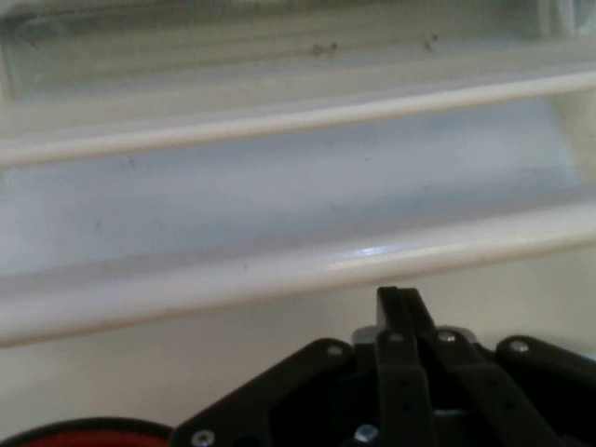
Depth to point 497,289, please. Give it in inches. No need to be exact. 11 in
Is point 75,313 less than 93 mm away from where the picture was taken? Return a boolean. false
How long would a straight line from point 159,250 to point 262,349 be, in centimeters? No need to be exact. 7 cm
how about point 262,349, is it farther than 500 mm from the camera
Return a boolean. false
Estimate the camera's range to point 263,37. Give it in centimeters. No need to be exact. 33 cm
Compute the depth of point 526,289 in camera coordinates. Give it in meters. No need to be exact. 0.29 m
